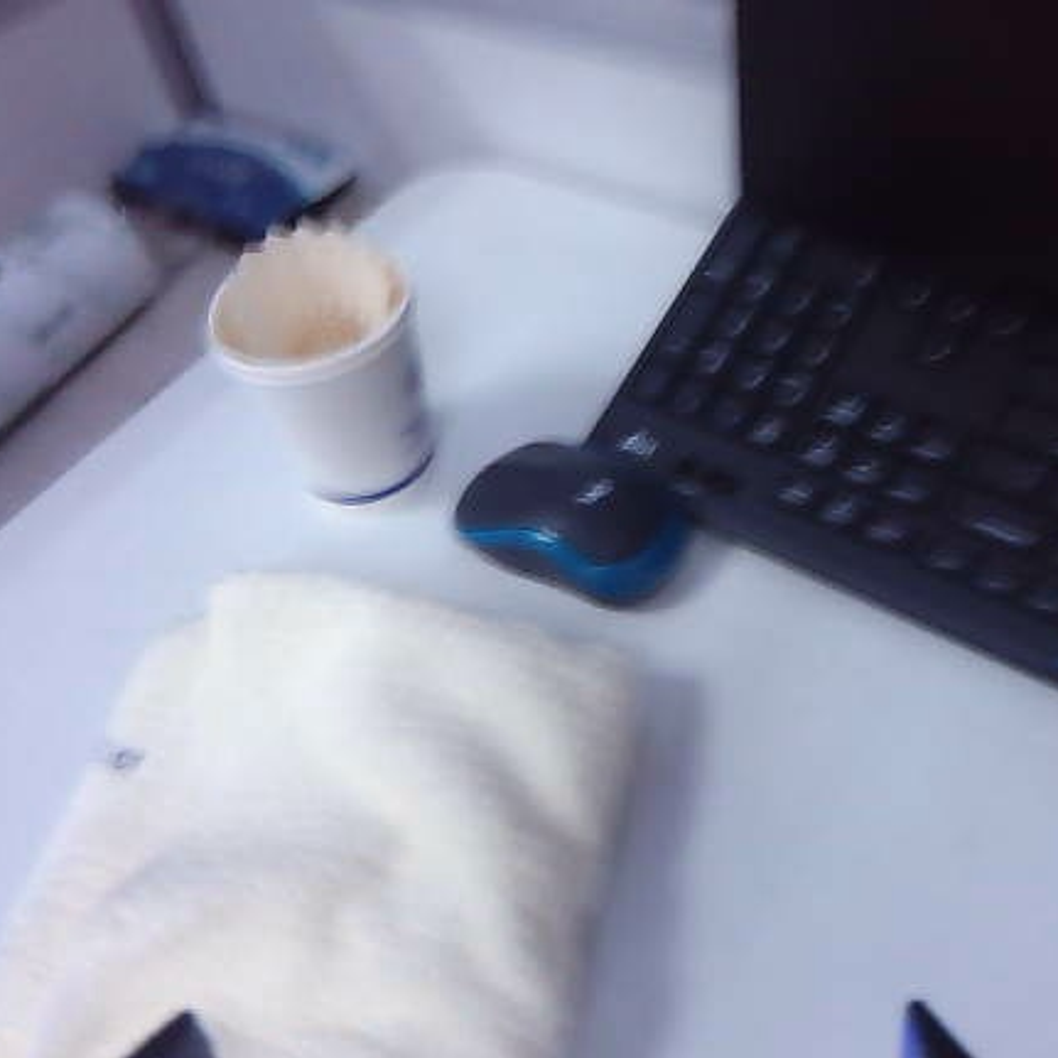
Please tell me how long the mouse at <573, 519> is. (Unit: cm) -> 8.6 cm.
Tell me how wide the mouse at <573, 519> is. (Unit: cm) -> 5.5 cm.
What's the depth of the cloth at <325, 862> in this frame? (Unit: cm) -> 32.8 cm.
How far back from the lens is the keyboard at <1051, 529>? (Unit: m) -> 0.397 m.
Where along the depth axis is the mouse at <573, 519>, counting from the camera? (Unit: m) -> 0.409 m.
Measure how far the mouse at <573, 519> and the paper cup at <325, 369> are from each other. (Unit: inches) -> 4.0 in.
